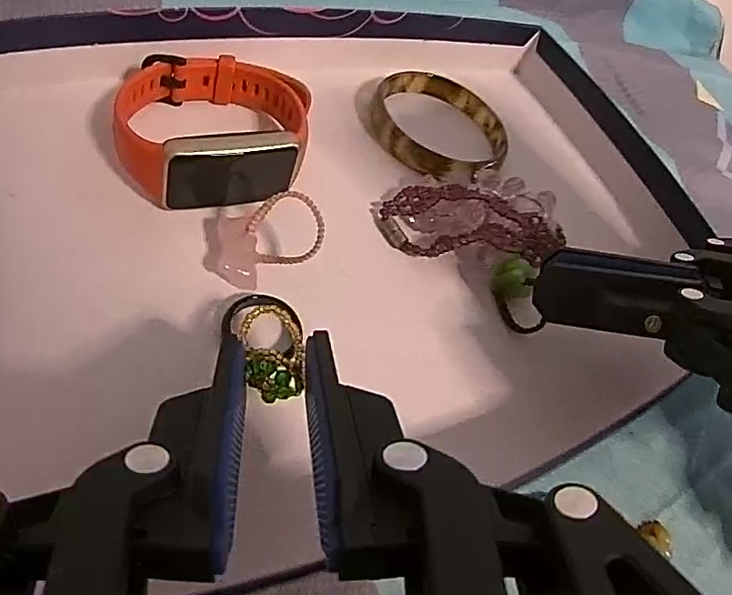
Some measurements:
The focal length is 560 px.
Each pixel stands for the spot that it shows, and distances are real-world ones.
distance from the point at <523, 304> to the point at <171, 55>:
15 cm
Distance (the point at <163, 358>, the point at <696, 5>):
63 cm
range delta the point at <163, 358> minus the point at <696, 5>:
-34 cm
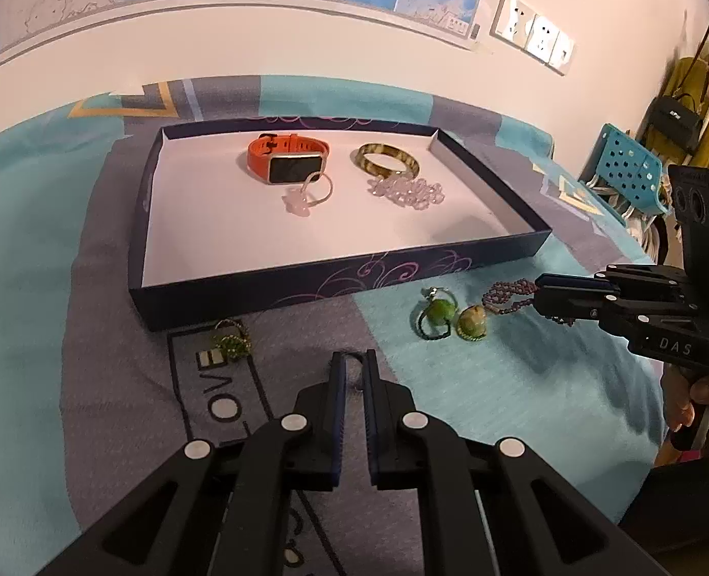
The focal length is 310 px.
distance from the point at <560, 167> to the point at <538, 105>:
14 cm
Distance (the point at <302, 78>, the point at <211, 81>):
11 cm
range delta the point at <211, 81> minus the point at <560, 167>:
-23 cm
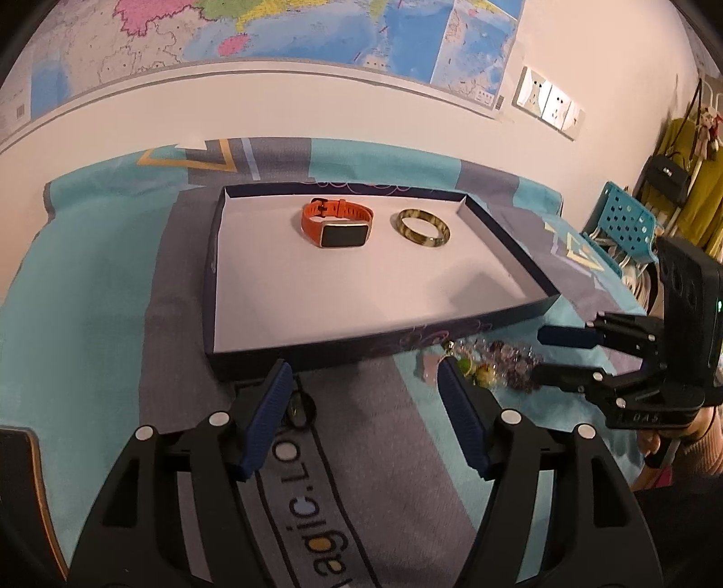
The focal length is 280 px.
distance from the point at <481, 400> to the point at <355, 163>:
36 cm
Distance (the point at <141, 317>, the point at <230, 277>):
8 cm
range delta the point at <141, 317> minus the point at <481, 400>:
7 cm
